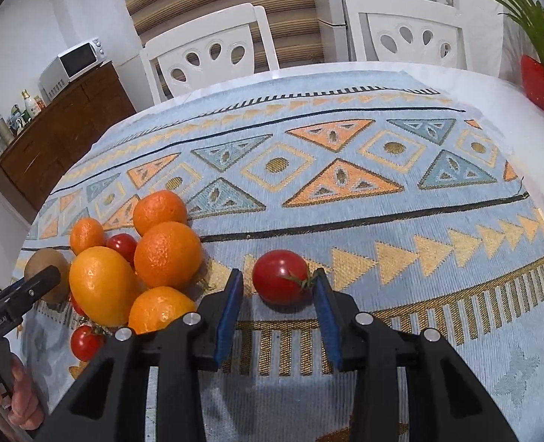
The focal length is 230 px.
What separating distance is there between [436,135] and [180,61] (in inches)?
24.63

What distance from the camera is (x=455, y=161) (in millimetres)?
146

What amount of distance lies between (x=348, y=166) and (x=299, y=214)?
2.22 inches

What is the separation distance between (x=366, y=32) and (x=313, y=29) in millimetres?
1139

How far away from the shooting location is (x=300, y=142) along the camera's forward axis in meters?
0.196

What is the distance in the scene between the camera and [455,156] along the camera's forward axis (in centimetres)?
14.9

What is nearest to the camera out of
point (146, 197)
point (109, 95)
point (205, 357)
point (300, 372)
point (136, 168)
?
point (205, 357)

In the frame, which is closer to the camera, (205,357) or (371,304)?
(205,357)

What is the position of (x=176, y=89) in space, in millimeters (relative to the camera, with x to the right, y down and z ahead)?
(-268, -365, 536)

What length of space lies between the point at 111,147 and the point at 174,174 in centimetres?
21.6

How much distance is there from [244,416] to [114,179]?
29.3 centimetres

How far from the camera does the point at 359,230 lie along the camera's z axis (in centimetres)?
13.7

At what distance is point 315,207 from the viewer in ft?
0.509

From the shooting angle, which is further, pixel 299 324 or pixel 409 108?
pixel 409 108

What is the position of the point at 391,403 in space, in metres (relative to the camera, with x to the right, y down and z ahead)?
(0.030, 0.046, 0.039)

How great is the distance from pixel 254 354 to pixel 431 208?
14.3 cm

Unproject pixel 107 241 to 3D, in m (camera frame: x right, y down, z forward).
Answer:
(-0.135, 0.017, 0.156)

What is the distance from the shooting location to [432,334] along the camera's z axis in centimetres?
6.0

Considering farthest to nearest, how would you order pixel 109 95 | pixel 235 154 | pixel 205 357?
pixel 109 95, pixel 235 154, pixel 205 357

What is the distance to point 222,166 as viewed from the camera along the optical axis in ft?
0.664

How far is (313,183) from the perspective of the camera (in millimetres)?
167

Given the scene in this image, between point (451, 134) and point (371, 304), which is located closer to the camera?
point (371, 304)

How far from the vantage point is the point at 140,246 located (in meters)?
0.120
